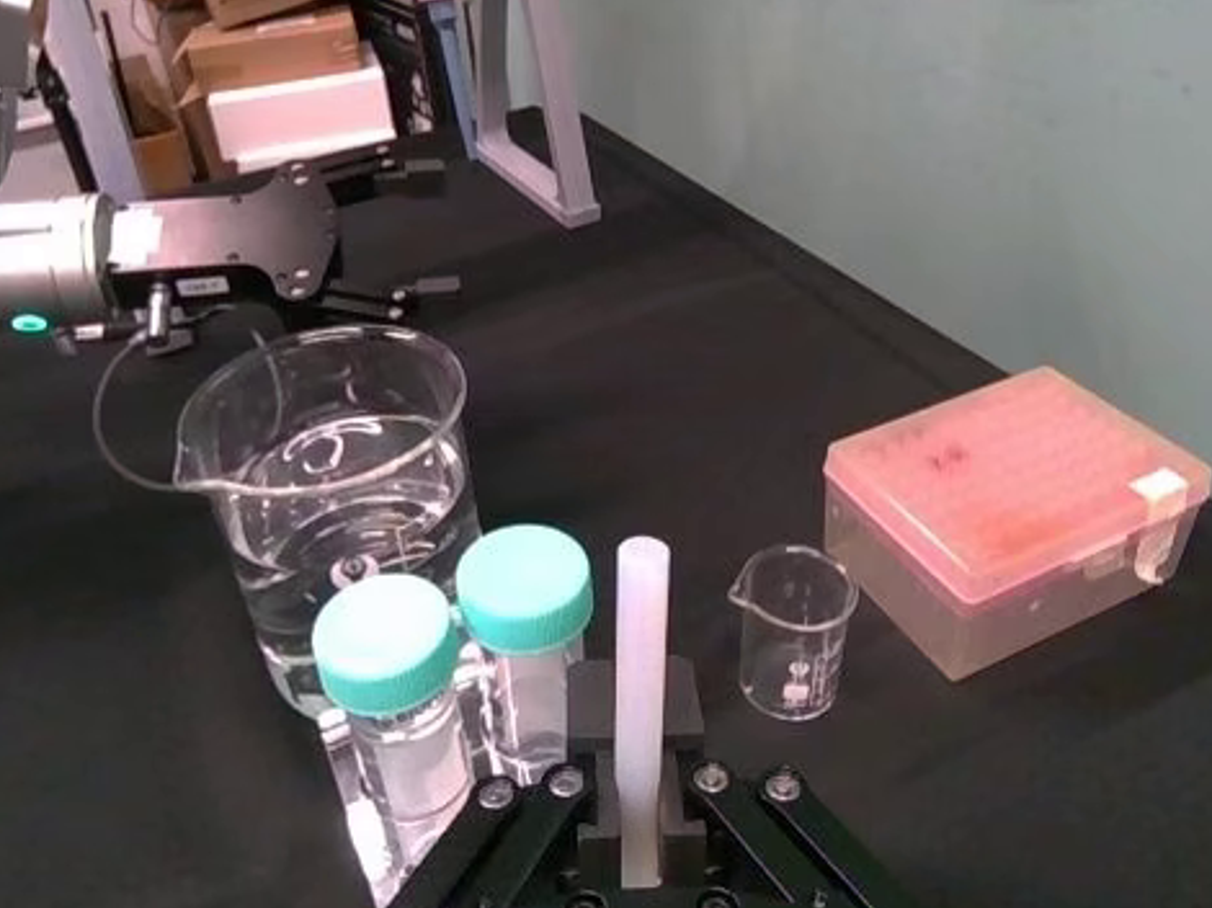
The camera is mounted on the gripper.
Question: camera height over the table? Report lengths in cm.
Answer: roughly 30.7 cm

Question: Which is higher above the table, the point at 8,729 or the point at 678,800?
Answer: the point at 678,800

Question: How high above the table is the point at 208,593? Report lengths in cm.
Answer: roughly 0.0 cm

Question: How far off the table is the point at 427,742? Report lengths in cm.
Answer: roughly 9.3 cm

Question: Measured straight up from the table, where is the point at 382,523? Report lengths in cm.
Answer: roughly 9.6 cm

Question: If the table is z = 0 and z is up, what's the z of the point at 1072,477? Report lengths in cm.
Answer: roughly 5.4 cm

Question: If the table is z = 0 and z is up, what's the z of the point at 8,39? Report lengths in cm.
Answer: roughly 22.7 cm

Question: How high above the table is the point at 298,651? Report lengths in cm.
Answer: roughly 4.3 cm

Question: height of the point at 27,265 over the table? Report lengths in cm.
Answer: roughly 12.9 cm

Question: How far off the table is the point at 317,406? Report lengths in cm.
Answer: roughly 9.2 cm

